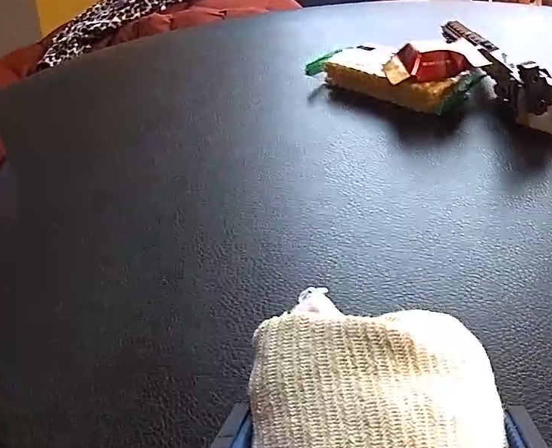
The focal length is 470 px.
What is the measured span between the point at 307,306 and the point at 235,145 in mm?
169

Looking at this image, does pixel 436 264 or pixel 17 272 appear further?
pixel 17 272

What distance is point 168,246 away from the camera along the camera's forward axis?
0.214 meters

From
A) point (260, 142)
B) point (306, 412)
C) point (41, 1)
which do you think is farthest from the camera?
point (41, 1)

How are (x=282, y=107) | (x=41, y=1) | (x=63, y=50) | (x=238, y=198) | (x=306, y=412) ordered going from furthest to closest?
(x=41, y=1), (x=63, y=50), (x=282, y=107), (x=238, y=198), (x=306, y=412)

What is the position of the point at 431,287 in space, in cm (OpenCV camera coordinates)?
(5.8, 2.4, 16.8)

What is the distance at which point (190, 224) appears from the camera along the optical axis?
222mm

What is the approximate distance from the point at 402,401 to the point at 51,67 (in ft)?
1.838

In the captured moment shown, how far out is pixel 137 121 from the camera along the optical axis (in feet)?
1.053

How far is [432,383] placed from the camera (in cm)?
9.1

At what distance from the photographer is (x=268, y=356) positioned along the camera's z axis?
0.353 feet

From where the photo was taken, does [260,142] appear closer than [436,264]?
No

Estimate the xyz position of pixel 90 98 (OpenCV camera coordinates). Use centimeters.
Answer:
(-16.7, -11.4, 38.1)

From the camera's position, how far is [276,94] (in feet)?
1.017

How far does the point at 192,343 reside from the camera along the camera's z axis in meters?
0.171

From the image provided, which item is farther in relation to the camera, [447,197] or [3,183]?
[3,183]

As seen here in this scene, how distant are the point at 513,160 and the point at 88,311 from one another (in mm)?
220

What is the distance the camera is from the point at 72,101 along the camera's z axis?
1.268 ft

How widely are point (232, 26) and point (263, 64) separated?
0.130 metres

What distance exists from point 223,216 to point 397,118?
0.120 metres

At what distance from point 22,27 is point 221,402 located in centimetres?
113.6

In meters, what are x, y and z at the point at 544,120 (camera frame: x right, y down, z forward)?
(0.150, -0.065, 0.233)

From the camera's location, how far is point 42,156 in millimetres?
320
